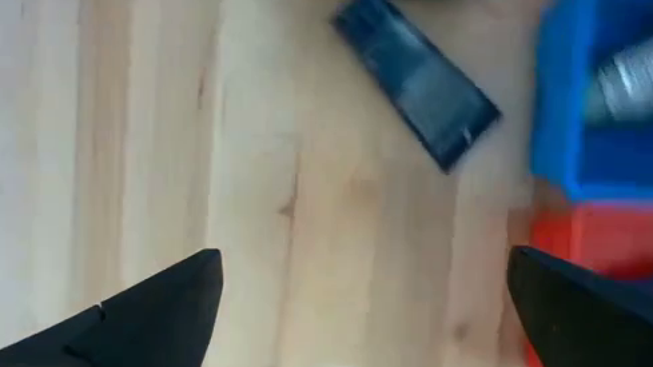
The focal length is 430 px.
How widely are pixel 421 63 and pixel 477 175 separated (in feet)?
0.228

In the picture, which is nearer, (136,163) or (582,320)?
(582,320)

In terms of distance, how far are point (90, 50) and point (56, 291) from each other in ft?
0.421

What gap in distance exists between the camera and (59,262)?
230mm

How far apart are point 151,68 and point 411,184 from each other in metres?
0.150

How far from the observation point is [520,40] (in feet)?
0.778

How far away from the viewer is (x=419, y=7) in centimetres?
23.3

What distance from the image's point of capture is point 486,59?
0.236m

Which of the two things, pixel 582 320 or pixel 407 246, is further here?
pixel 407 246

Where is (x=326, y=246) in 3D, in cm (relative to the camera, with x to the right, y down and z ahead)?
(0.0, 3.4, 23.5)

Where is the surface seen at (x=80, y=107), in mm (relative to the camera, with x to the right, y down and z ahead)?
(-127, -39, 227)

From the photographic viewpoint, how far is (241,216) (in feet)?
0.762

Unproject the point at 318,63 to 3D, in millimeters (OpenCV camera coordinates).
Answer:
(-4, -63, 231)

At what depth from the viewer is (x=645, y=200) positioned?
0.609 ft

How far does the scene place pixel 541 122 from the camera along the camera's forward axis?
219mm

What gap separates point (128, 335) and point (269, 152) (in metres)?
0.171

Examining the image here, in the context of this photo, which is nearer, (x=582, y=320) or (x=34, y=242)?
(x=582, y=320)

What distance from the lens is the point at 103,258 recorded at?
23.0cm

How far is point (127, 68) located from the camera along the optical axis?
0.227 meters

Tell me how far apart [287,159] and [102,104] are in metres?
0.100

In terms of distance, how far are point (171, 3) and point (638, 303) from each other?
234mm
